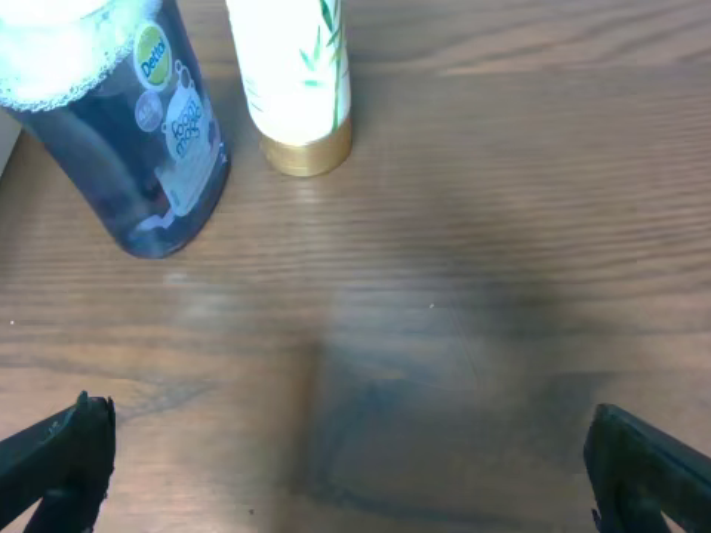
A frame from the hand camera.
Prompt: With x set to the bottle at (122,126)'s center column, would img[:, :x] contain the tube's center?
Response: no

Prompt: To get the bottle at (122,126) farther from the gripper, should someone slide it right or left in the camera image?
Response: left

